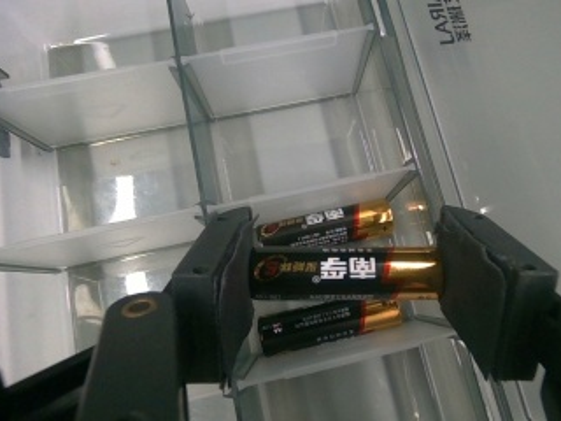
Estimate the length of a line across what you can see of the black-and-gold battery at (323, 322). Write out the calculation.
True size ≈ 4.8 cm
Edge pixels: (259, 337), (396, 307)
Apparent size = √((396 − 259)² + (337 − 307)²) = 140 px
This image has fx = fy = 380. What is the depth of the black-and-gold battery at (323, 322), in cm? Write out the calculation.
Depth = focal length × true size / apparent size = 380 × 4.8 / 140 = 13.0 cm
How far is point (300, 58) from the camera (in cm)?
12.9
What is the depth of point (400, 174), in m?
0.12
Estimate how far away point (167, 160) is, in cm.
15.3
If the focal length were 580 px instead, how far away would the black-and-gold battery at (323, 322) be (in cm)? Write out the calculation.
Depth = focal length × true size / apparent size = 580 × 4.8 / 140 = 19.9 cm
